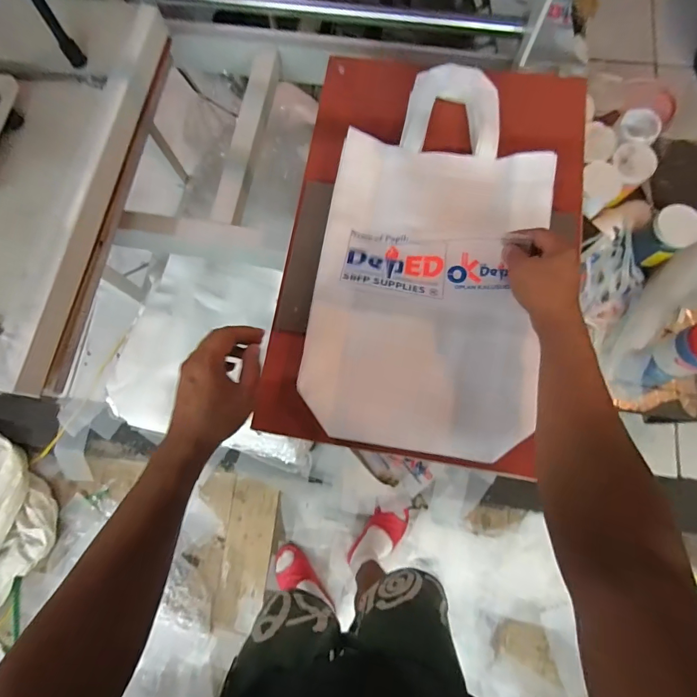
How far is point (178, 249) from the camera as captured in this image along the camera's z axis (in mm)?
948

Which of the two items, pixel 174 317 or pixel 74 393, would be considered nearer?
pixel 174 317

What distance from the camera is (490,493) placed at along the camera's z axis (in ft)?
4.15

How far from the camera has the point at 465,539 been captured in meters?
1.29

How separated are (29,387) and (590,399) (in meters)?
0.64

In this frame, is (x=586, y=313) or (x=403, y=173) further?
(x=586, y=313)

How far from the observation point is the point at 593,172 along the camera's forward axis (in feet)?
3.01

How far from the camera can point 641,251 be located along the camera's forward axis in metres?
0.95

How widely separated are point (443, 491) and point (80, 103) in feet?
4.24

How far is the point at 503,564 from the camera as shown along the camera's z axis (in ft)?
4.23

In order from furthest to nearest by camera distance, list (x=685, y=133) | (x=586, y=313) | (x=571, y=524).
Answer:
1. (x=685, y=133)
2. (x=586, y=313)
3. (x=571, y=524)

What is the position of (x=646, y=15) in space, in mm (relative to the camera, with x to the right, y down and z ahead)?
(1282, -1430, 1708)

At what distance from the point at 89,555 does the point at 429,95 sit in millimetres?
700

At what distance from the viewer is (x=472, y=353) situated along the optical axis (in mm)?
502

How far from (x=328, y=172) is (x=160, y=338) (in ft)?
1.94

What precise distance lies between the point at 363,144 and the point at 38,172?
453 mm

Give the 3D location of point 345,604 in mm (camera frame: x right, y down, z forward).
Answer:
(-11, 822, 1275)

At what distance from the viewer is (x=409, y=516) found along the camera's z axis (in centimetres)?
133.3

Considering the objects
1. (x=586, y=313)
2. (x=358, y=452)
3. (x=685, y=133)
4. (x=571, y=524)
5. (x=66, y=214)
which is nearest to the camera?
(x=571, y=524)

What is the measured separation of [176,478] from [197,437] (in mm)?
40

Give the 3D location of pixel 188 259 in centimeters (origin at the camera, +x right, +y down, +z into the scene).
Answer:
(-38.3, -21.2, 94.8)

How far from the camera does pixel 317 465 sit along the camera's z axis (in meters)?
1.30

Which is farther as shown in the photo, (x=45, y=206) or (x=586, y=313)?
(x=586, y=313)
